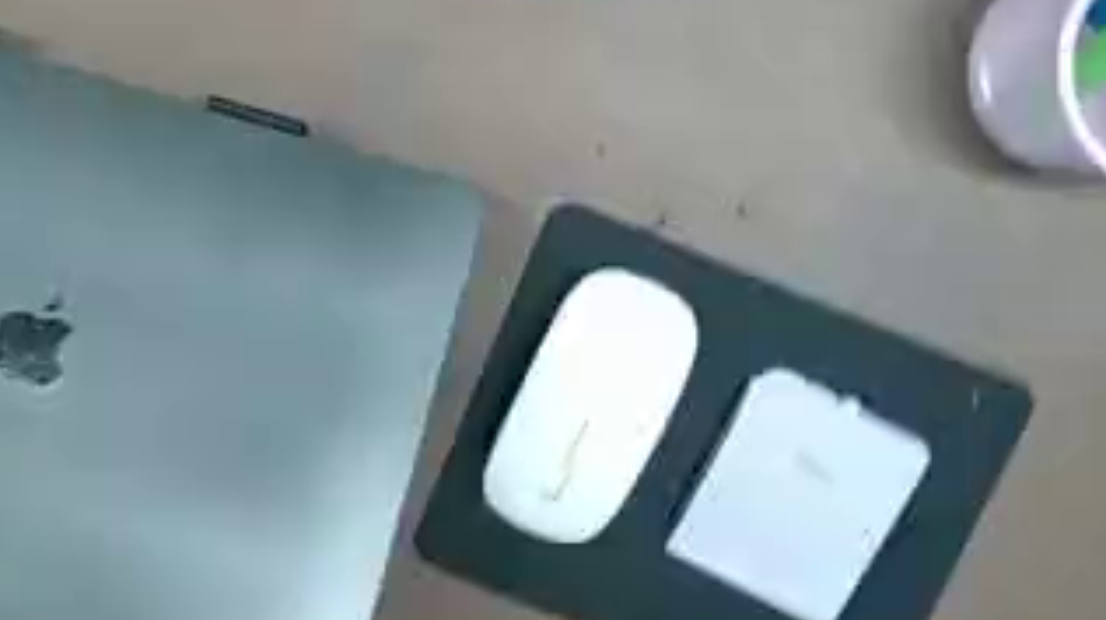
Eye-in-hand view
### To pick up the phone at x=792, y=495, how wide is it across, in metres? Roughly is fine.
approximately 0.07 metres

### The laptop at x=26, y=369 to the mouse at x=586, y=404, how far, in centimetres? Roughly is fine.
approximately 22 centimetres

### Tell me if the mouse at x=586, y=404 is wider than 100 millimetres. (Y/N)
N

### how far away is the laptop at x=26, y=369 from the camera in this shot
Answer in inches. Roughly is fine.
approximately 20 inches

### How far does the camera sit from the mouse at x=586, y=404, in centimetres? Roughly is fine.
approximately 53 centimetres

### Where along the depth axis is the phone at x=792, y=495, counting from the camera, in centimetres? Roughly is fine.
approximately 54 centimetres

